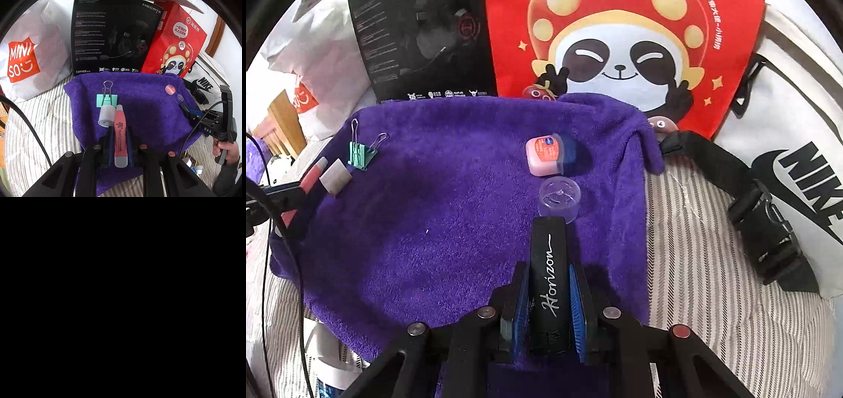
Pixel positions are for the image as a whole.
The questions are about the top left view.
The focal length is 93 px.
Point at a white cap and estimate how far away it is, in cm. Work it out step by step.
Pixel: (106, 115)
Edges: (104, 127), (109, 104)
Size in the image = sqrt((109 - 104)^2 + (127 - 104)^2) = 24 px
True size ≈ 4.0 cm
Distance = focal length * true size / size in the image = 93 * 4.0 / 24 = 15.5 cm
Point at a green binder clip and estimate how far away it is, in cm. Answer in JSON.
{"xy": [106, 100], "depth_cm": 18.2}
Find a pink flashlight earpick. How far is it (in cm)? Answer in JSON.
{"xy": [120, 136], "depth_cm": 11.1}
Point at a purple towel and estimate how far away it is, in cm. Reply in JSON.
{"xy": [143, 106], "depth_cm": 21.1}
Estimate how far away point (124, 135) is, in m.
0.112
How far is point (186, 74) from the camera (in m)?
0.324
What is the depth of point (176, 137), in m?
0.178
